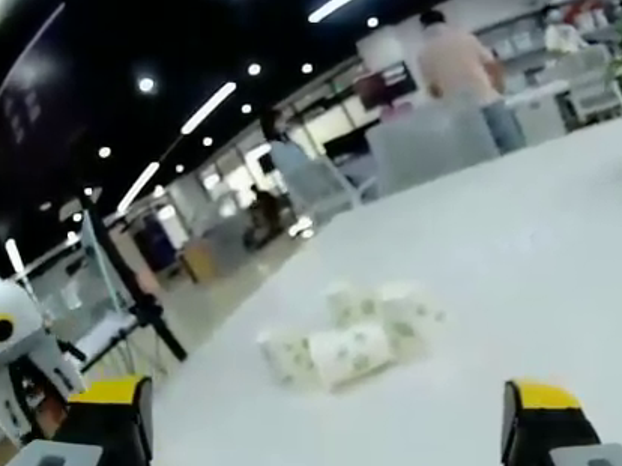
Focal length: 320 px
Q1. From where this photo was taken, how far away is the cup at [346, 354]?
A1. roughly 32.5 cm

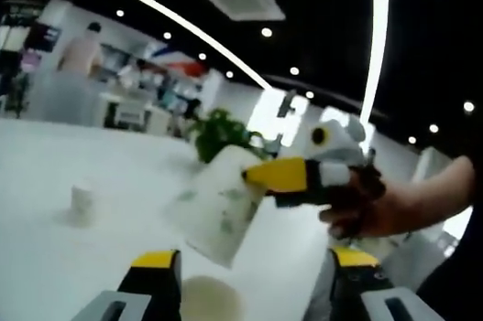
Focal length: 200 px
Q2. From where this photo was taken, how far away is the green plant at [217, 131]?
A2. roughly 76.0 cm

